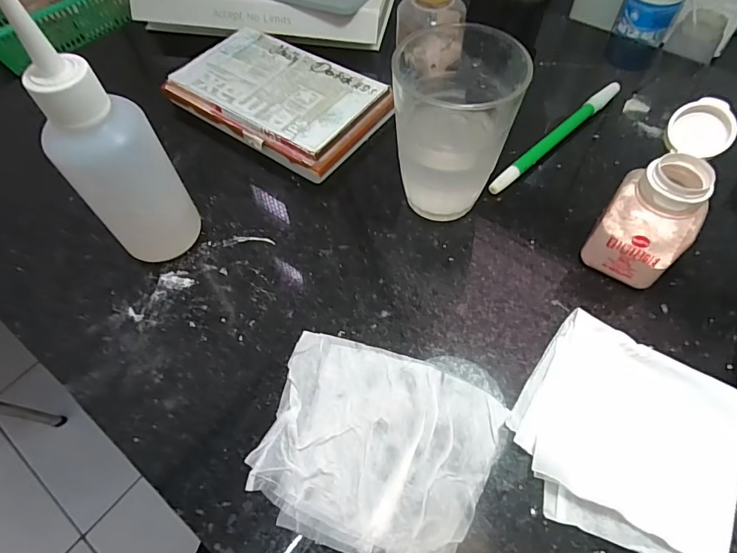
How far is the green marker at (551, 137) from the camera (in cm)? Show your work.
Edges: (489, 192), (619, 83)
Real span across the line of sight ≈ 11.9 cm
Span in pixels = √((619 − 489)² + (192 − 83)²) = 170 px
Focal length ≈ 450 px
Depth = focal length × real span ÷ span in pixels = 450 × 11.9 ÷ 170 = 31.5 cm
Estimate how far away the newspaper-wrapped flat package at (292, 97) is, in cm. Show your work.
Edges: (204, 51), (364, 142)
Real span across the line of sight ≈ 13.7 cm
Span in pixels = √((364 − 204)² + (142 − 51)²) = 184 px
Depth = focal length × real span ÷ span in pixels = 450 × 13.7 ÷ 184 = 33.5 cm
